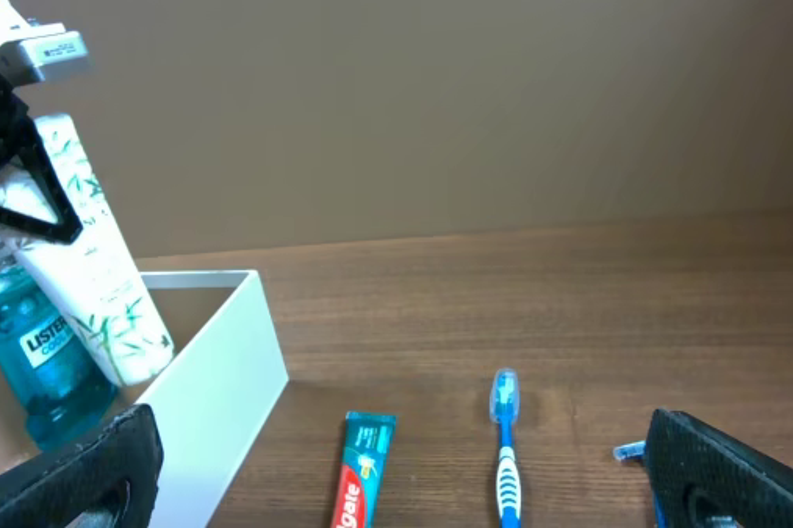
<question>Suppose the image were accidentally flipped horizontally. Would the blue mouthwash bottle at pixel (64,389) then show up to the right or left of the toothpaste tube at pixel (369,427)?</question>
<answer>Right</answer>
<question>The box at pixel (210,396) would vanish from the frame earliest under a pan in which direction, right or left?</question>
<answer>Right</answer>
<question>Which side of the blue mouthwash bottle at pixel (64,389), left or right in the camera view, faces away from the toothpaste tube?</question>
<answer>Left</answer>
